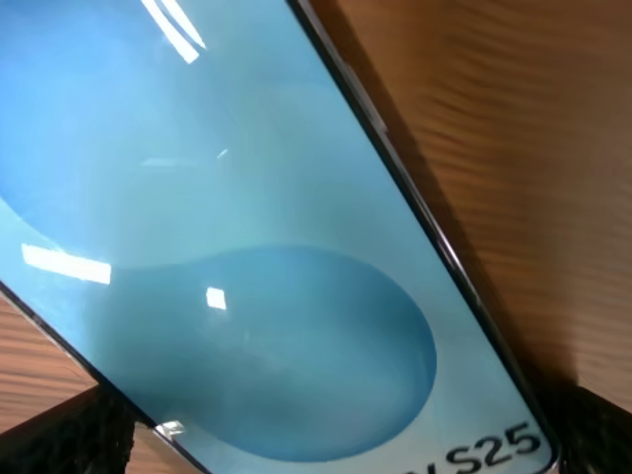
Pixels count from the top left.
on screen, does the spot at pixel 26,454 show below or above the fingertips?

below

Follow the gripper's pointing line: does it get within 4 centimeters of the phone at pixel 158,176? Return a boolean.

false

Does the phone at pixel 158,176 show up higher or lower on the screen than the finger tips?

higher

